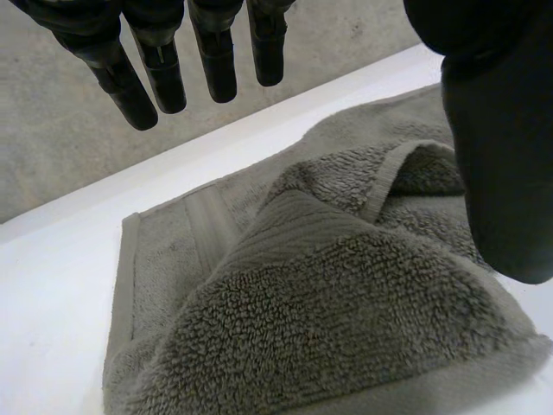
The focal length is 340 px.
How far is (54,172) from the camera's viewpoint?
1.951 feet

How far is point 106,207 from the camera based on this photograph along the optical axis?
44.3 cm

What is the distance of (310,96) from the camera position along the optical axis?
2.083 feet

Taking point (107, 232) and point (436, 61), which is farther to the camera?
point (436, 61)

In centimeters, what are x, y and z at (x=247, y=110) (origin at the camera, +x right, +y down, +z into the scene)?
(-5.8, -19.5, 66.1)

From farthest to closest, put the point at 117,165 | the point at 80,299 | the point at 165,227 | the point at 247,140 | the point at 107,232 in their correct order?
the point at 117,165 > the point at 247,140 > the point at 107,232 > the point at 165,227 > the point at 80,299

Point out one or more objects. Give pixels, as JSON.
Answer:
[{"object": "rumpled towel", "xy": [328, 312]}]

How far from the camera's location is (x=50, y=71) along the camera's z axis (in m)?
0.539

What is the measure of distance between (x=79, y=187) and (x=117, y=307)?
47.4 cm

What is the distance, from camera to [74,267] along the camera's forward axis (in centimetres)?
31.3

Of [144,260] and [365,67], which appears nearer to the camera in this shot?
[144,260]

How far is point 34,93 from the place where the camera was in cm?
54.4

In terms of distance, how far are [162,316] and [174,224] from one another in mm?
116

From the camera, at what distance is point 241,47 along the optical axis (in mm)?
616

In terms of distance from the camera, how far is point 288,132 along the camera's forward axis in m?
0.488

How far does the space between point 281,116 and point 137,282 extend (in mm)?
414

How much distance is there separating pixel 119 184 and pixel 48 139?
168mm

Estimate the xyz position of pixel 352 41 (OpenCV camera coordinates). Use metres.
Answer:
(0.152, -0.340, 0.676)
